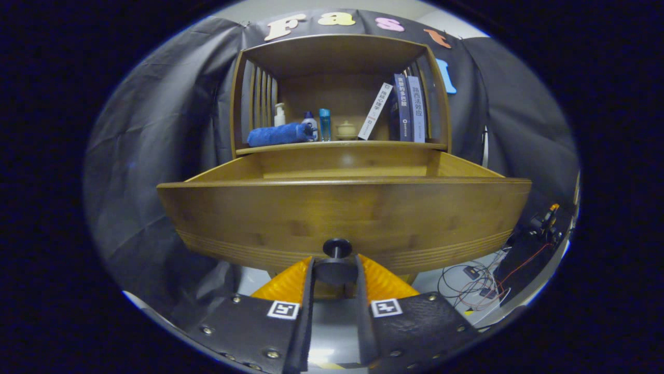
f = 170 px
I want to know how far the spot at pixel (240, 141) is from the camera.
From where the picture was taken, the spot at pixel (240, 141) is about 15 inches away.
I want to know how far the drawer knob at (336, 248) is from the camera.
From where the picture was taken, the drawer knob at (336, 248) is about 6 inches away.
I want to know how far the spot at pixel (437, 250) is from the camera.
From where the picture was taken, the spot at pixel (437, 250) is about 6 inches away.
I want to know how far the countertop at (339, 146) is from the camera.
From where the picture was taken, the countertop at (339, 146) is about 14 inches away.
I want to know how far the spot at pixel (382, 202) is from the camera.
From where the picture was taken, the spot at pixel (382, 202) is about 5 inches away.
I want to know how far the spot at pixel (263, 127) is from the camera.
From where the picture was taken, the spot at pixel (263, 127) is about 20 inches away.
